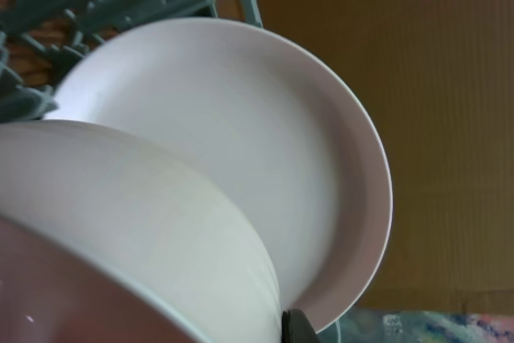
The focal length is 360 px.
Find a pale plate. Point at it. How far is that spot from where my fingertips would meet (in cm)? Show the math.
Where the fingertips would meet: pixel (276, 328), depth ≈ 9.5 cm
Pale plate: pixel (204, 84), depth ≈ 17.4 cm
Ahead = object depth - fingertip depth = 17.4 - 9.5 = 7.9 cm
Right of the fingertips ≈ -3.6 cm
Down from the fingertips ≈ -9.0 cm
Straight-line distance = sqrt(ahead^2 + right^2 + down^2) = sqrt(7.9^2 + (-3.6)^2 + (-9.0)^2) = 12.5 cm
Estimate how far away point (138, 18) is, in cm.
26.1
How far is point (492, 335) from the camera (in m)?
0.559
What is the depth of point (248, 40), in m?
0.159
